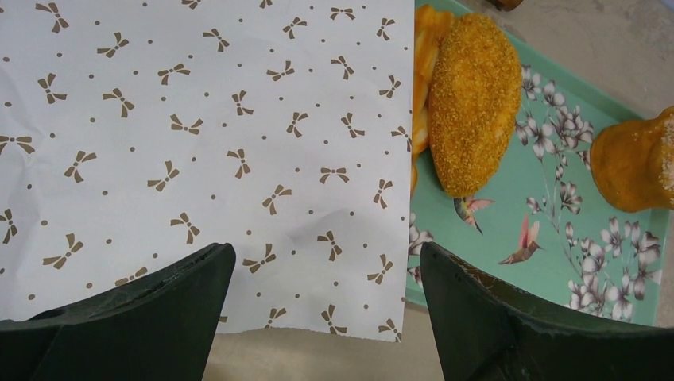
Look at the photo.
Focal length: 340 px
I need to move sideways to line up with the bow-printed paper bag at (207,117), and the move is seven centimetres left.
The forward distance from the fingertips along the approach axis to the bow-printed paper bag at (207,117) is nine centimetres.
